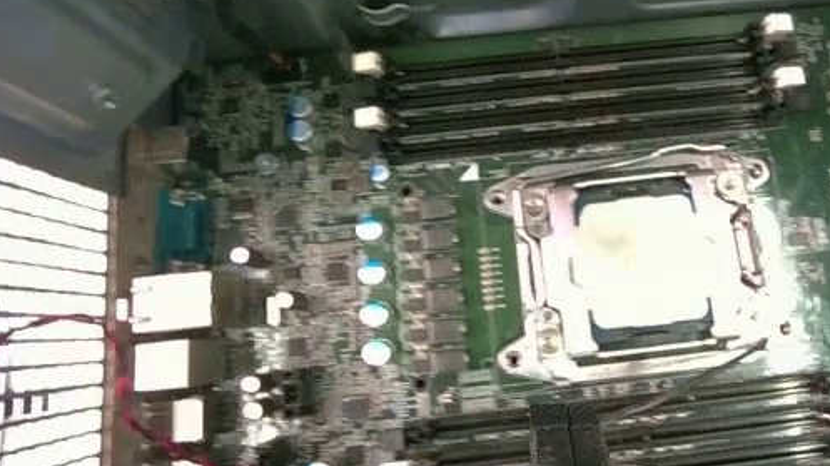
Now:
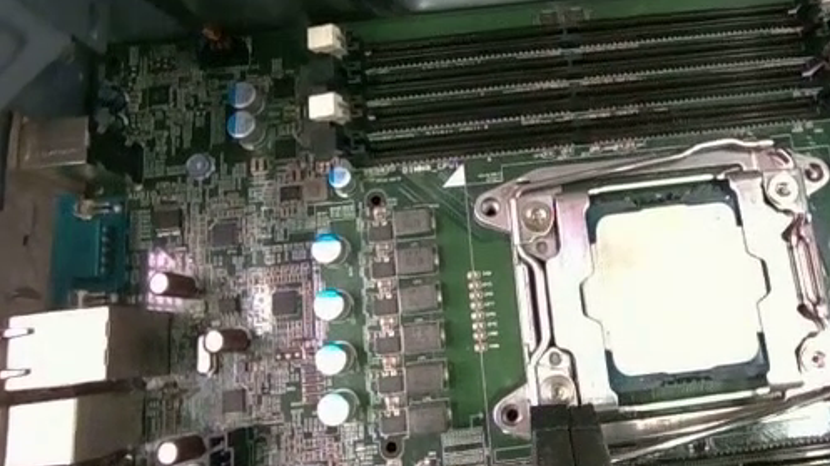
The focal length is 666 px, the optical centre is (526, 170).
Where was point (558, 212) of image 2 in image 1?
[551, 202]
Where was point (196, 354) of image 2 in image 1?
[266, 311]
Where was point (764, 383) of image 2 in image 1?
[710, 335]
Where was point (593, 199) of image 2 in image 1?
[580, 191]
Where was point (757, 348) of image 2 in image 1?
[706, 308]
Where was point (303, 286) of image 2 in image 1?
[349, 258]
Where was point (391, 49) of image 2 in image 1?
[419, 70]
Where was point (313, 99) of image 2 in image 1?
[358, 111]
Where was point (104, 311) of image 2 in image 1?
[208, 274]
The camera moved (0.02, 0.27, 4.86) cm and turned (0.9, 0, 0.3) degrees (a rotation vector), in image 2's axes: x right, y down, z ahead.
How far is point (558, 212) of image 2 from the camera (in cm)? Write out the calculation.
Match in image 1: (551, 202)
Lens distortion: small
With the camera's turn undone = (551, 202) rotated by (-0.9, 0, -0.3) degrees = (551, 212)
Parallax in x = 551 - 558 = -7 px, too small to triangulate
Estimated depth ~ 18.2 cm
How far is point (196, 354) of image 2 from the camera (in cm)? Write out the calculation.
Match in image 1: (266, 311)
Lens distortion: small
With the camera's turn undone = (266, 311) rotated by (-0.9, 0, -0.3) degrees = (266, 323)
Parallax in x = 266 - 196 = 70 px
Pixels from centre = 266 - 526 = -260 px
Depth = (focal length * move right - pixels from centre * move ahead) / parallax = (666 * 0.02 - (-260) * 4.86) / 70 = (13.32 - (-1263.6)) / 70 = 1276.92 / 70 = 18.2 cm
